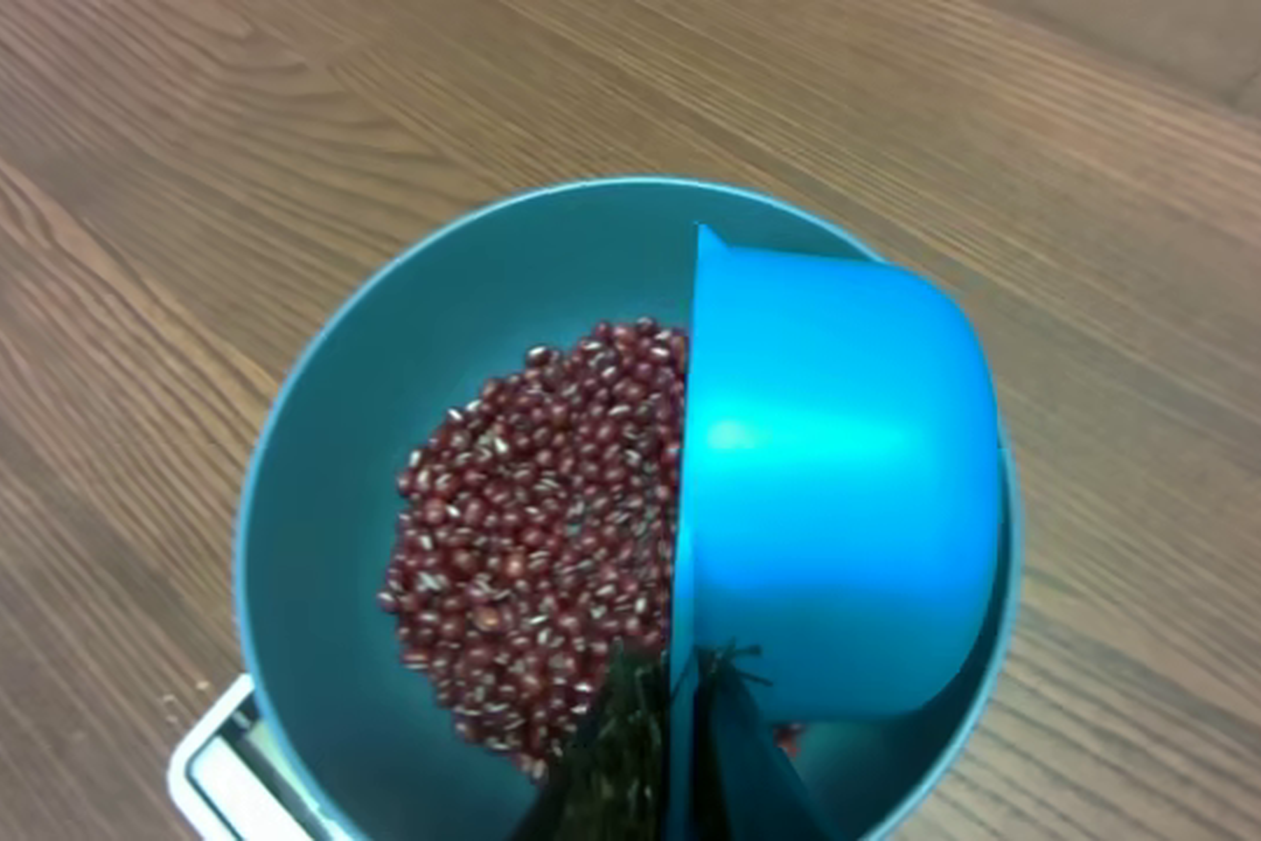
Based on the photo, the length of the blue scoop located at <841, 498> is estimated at 6.7 centimetres.
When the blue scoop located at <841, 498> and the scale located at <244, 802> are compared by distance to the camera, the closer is the blue scoop.
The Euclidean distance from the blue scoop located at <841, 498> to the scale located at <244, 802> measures 21.5 centimetres.
